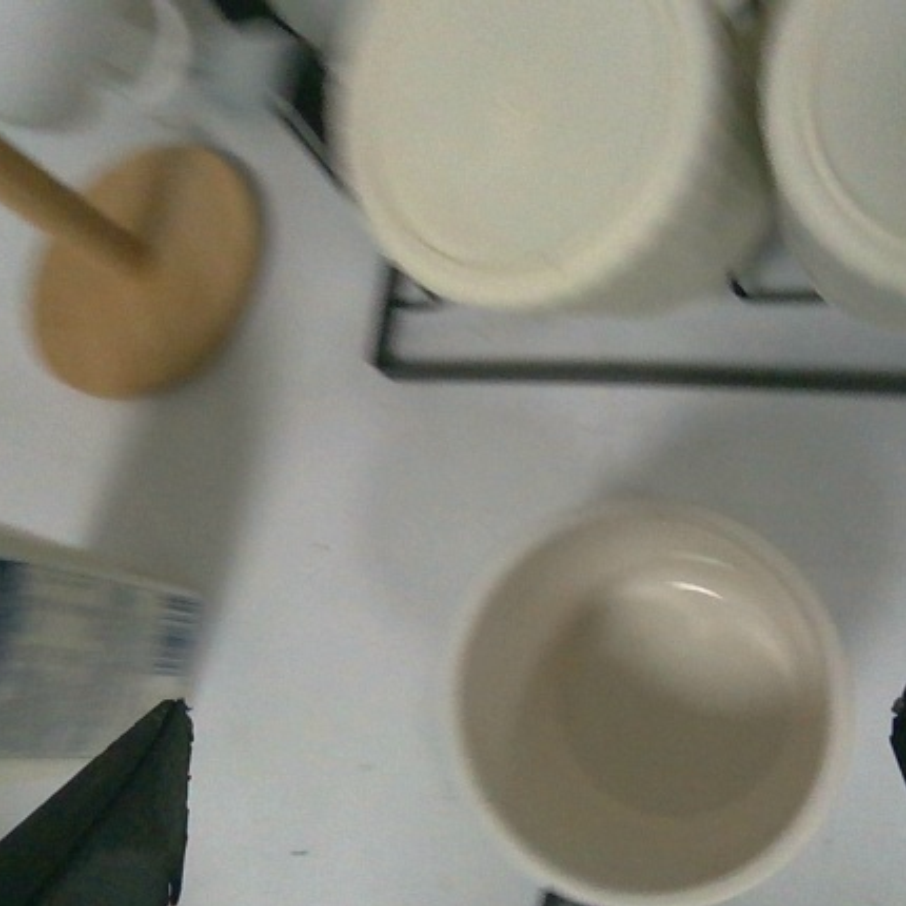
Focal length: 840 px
Give me the fingertip distance to the cup at x=652, y=690. Use m. Round it. Format: JSON

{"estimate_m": 0.19}

